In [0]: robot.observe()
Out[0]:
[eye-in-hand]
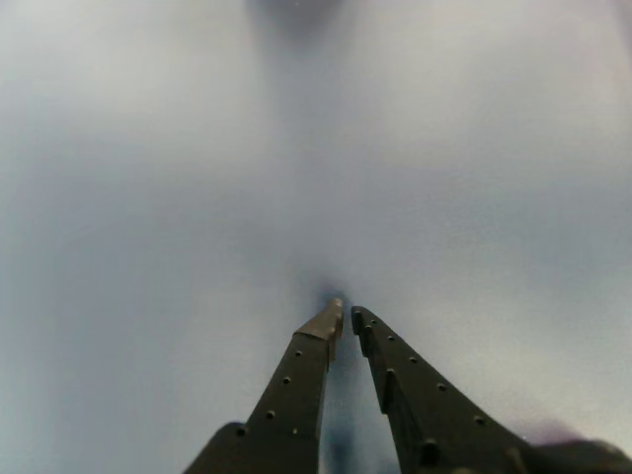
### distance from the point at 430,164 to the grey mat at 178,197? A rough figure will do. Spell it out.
Fifteen centimetres

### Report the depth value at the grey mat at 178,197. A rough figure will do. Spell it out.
Fifteen centimetres

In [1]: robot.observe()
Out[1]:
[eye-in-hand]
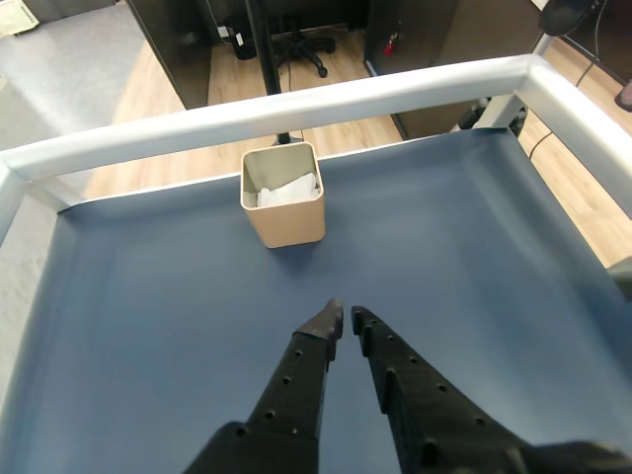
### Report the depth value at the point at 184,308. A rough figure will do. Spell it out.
Twenty-nine centimetres

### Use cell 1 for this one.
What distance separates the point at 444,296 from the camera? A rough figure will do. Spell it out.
Twenty-seven centimetres

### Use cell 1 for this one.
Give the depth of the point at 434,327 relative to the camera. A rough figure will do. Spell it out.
Twenty-six centimetres

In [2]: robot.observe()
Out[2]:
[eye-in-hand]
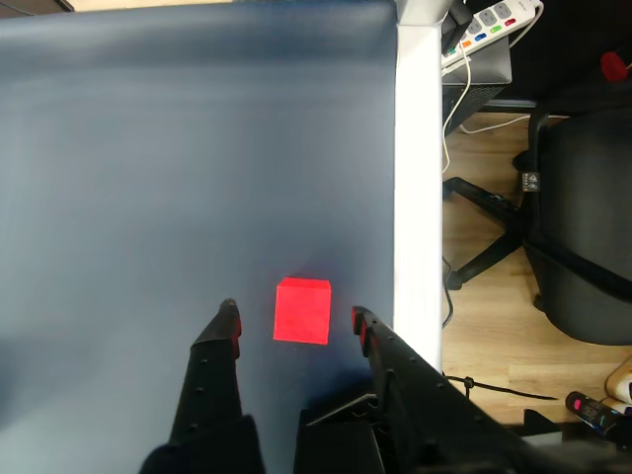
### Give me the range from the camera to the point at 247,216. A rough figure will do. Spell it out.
Twenty-four centimetres

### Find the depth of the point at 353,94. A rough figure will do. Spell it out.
Twenty-three centimetres

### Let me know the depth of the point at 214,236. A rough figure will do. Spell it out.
Twenty-four centimetres

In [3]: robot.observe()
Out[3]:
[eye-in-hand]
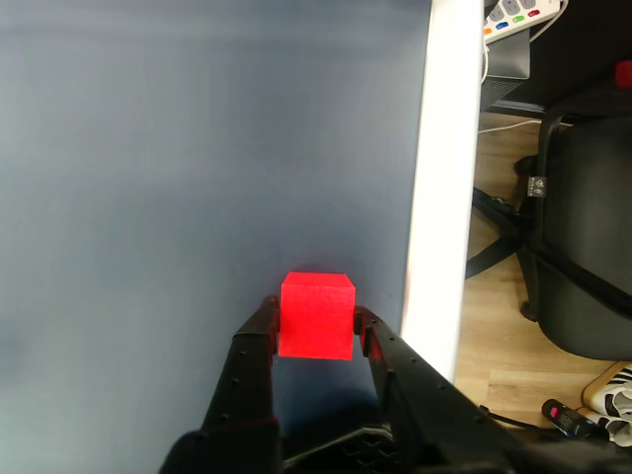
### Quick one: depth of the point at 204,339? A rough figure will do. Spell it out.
Nineteen centimetres

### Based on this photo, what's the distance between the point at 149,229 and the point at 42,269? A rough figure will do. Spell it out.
Nine centimetres

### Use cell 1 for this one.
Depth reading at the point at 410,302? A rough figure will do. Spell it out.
Twenty-seven centimetres

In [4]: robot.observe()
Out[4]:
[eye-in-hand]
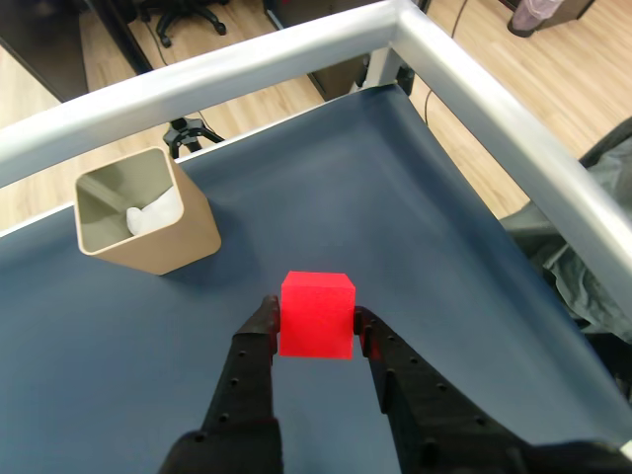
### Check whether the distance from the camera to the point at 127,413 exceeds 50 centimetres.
No

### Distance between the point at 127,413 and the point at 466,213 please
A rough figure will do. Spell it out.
Thirty-seven centimetres

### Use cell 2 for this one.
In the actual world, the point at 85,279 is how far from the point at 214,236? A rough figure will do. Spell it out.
Fourteen centimetres

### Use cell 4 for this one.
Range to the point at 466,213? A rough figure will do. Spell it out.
Twenty-five centimetres

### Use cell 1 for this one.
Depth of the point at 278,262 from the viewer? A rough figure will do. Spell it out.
Thirty centimetres

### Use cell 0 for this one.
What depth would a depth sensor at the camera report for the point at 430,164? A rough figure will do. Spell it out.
Fourteen centimetres

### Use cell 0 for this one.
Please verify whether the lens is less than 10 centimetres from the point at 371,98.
No

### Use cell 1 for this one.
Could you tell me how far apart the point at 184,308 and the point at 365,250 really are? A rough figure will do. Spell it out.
Twenty-three centimetres

